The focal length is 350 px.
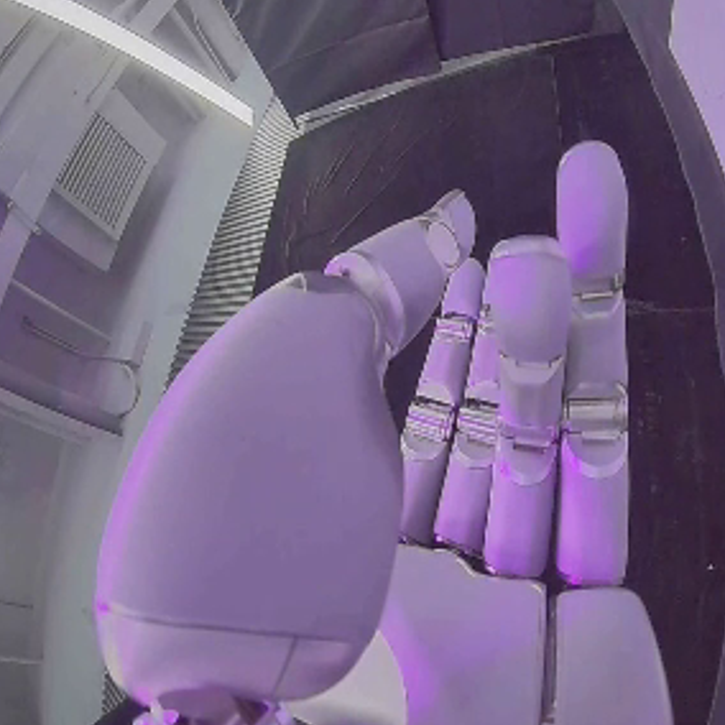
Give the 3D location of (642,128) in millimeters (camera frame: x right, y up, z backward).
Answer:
(807, 528, -710)

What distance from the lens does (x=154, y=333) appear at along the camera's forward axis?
172.6cm

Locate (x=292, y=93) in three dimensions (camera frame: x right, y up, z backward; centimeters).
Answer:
(-29.8, 90.7, -126.8)

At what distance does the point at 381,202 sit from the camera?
1018 millimetres

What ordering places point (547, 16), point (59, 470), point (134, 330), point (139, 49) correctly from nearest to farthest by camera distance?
point (547, 16)
point (139, 49)
point (59, 470)
point (134, 330)

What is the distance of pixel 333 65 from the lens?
114.8cm

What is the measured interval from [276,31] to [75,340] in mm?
1696

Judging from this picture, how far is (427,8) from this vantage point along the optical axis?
92.4 centimetres

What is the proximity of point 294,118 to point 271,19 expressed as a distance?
383 mm

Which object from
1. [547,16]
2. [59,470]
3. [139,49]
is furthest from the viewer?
[59,470]

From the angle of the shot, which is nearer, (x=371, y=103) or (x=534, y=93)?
(x=534, y=93)

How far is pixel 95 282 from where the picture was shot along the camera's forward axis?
1.655m

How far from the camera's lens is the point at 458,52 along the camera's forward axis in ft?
3.477

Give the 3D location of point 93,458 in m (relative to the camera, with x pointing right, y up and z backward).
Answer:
(-1.391, -0.411, -1.452)

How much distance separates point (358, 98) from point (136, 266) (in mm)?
1527

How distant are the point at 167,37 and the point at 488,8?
2064mm

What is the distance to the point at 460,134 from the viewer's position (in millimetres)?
964

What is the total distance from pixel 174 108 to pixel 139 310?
1074 mm

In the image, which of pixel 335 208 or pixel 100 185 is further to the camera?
pixel 100 185

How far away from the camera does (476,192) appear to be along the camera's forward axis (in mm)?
880

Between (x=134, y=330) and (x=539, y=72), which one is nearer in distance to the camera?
(x=539, y=72)

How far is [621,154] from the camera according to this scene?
70.9 centimetres

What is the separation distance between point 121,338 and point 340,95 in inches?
65.69
